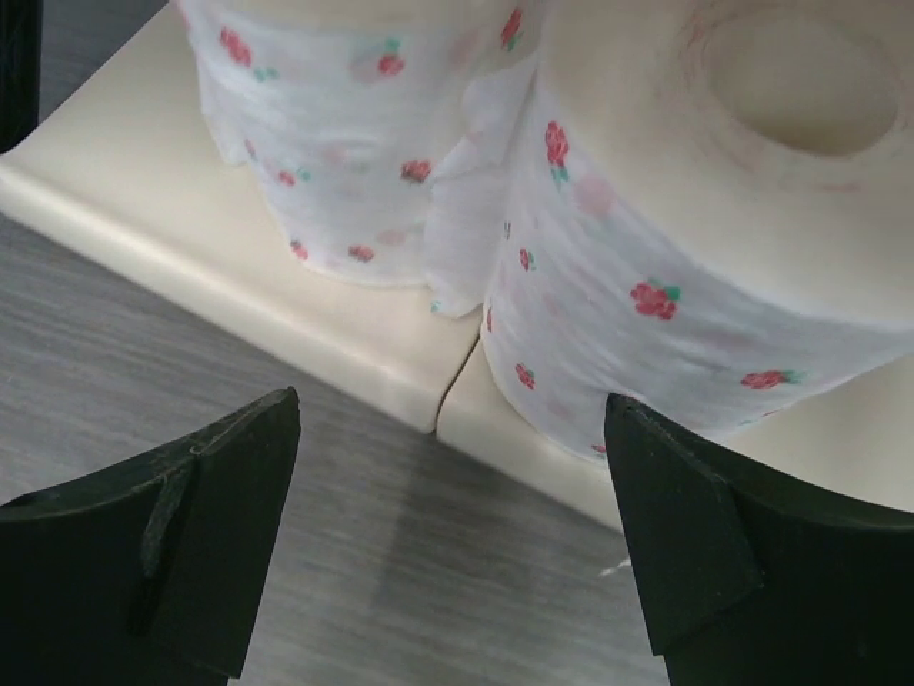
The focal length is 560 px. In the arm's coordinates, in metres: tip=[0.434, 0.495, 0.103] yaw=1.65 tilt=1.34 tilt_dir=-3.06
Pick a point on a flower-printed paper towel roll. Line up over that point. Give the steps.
Flower-printed paper towel roll: pixel (337, 106)
Where the gripper would land: (455, 476)
Error right in the image ≈ -0.027 m
Error up in the image ≈ 0.063 m
Image right, in the arm's axes = (cos(yaw), sin(yaw)) = (cos(1.65), sin(1.65)) = (-0.079, 0.997)
Image up, in the arm's axes = (-sin(yaw), cos(yaw)) = (-0.997, -0.079)
Move = error right × image right + error up × image up = -0.027 × (-0.079, 0.997) + 0.063 × (-0.997, -0.079) = (-0.061, -0.032) m
Target = tip + move = (0.434, 0.495) + (-0.061, -0.032) = (0.373, 0.463) m
Distance to move = √((-0.061)² + (-0.032)²) = 0.069 m
Lined up before the move (within 0.02 m)? 0.069 ≥ 0.02, so no
